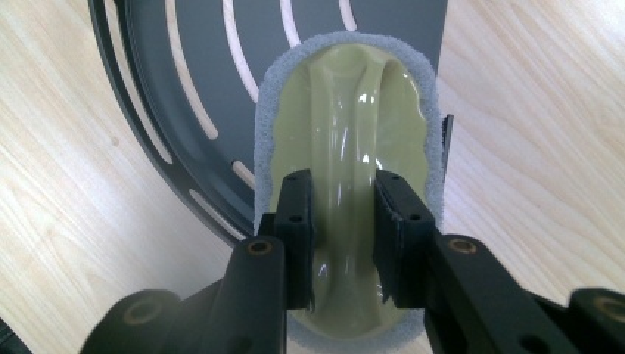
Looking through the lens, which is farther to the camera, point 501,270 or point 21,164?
point 21,164

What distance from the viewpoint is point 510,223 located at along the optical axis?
0.224 meters

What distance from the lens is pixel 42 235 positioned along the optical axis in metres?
0.231

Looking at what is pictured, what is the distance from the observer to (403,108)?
0.391ft

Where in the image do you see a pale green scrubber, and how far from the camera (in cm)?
[347, 140], 9.6 cm

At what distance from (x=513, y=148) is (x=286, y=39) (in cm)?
17.5

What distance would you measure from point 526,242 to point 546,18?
0.154 meters

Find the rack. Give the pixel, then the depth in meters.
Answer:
(183,89), 0.225 meters

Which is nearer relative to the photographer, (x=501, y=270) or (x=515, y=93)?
(x=501, y=270)

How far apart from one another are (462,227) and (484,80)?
0.103 meters

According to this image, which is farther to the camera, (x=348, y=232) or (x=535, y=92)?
(x=535, y=92)

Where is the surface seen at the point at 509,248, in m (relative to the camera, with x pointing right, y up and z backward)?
(0.140, -0.051, -0.225)

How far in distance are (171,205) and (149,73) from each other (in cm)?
9.5

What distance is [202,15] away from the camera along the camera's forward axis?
22.2cm

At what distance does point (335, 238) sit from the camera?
0.096 meters

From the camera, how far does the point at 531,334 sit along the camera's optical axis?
47 mm

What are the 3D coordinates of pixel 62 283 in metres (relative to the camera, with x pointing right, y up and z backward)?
(-0.183, -0.079, -0.233)

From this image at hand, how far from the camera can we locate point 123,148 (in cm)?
22.8

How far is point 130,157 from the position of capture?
0.228 metres
